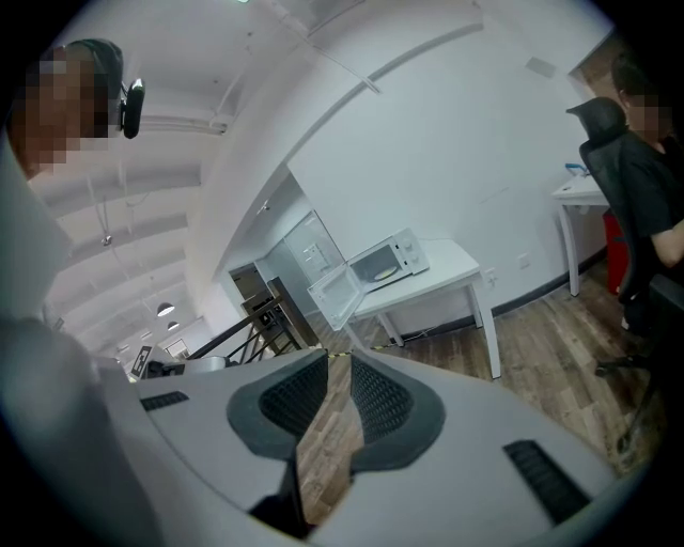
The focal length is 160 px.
Depth-wise, the microwave at column 392, row 260 exceeds point column 261, row 381 by 0.911 m.
Comparing point column 417, row 319 and point column 279, row 198, the more distant object is point column 279, row 198.
From the camera's viewpoint, the closer of point column 450, row 313 and point column 384, row 265 is point column 384, row 265.
The z-distance from the camera to point column 386, row 175 is 1.092 m.
The camera is separated from point column 378, row 153 by 1.049 m.
The estimated distance from the microwave at column 392, row 260 to point column 384, row 265 is 0.066 m.
